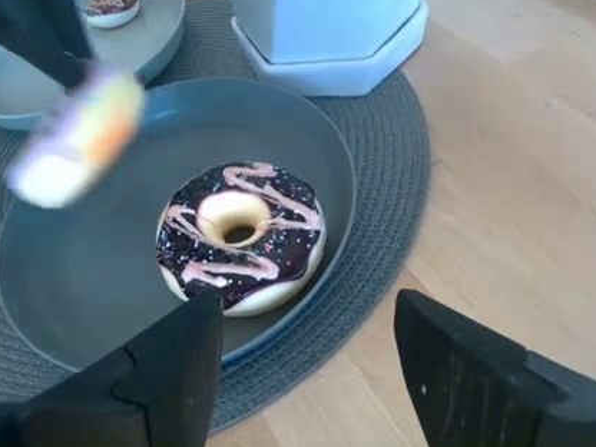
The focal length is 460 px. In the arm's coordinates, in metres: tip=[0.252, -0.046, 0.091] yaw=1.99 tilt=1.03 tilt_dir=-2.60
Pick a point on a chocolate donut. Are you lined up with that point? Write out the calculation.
Chocolate donut: pixel (247, 199)
Spot straight below the gripper: (346, 435)
Error right in the picture ≈ -0.036 m
Error up in the picture ≈ 0.106 m
Picture right, in the arm's axes = (cos(yaw), sin(yaw)) = (cos(1.99), sin(1.99)) = (-0.407, 0.913)
Picture up, in the arm's axes = (-sin(yaw), cos(yaw)) = (-0.913, -0.407)
Move = error right × picture right + error up × picture up = -0.036 × (-0.407, 0.913) + 0.106 × (-0.913, -0.407) = (-0.082, -0.076) m
Target = tip + move = (0.252, -0.046) + (-0.082, -0.076) = (0.170, -0.122) m
Length of the move = √((-0.082)² + (-0.076)²) = 0.112 m
Lined up (within 0.02 m)? 0.112 ≥ 0.02, so no
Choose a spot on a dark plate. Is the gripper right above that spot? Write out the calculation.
Dark plate: pixel (85, 291)
Spot straight below the gripper: (346, 435)
Error right in the picture ≈ -0.132 m
Error up in the picture ≈ 0.078 m
Picture right, in the arm's axes = (cos(yaw), sin(yaw)) = (cos(1.99), sin(1.99)) = (-0.407, 0.913)
Picture up, in the arm's axes = (-sin(yaw), cos(yaw)) = (-0.913, -0.407)
Move = error right × picture right + error up × picture up = -0.132 × (-0.407, 0.913) + 0.078 × (-0.913, -0.407) = (-0.017, -0.152) m
Target = tip + move = (0.252, -0.046) + (-0.017, -0.152) = (0.235, -0.198) m
Length of the move = √((-0.017)² + (-0.152)²) = 0.153 m
Lined up (within 0.02 m)? 0.153 ≥ 0.02, so no
